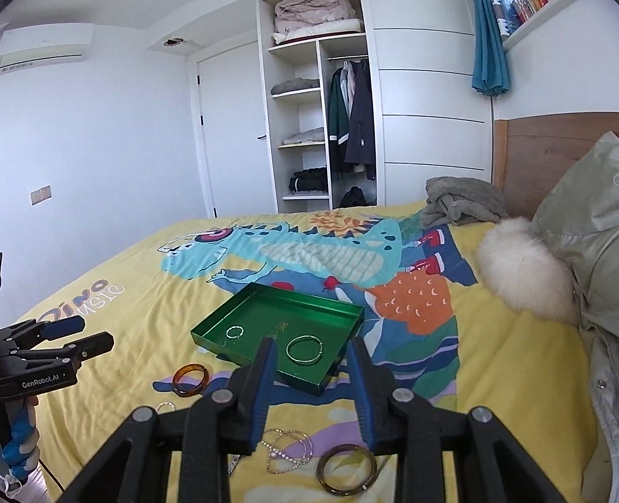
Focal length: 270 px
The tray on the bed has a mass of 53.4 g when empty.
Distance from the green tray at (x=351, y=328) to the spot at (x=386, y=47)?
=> 1611 millimetres
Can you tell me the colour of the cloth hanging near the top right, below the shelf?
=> Teal blue
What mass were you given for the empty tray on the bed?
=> 53.4 g
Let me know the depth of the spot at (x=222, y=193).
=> 2692 millimetres
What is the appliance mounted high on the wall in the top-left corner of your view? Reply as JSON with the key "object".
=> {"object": "air conditioner"}
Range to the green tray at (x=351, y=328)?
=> 486 millimetres
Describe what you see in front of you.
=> My gripper is over a bed with a colourful dinosaur-patterned cover, where a tray and several bangles and pieces of jewellery are laid out, with an open wardrobe in the background.
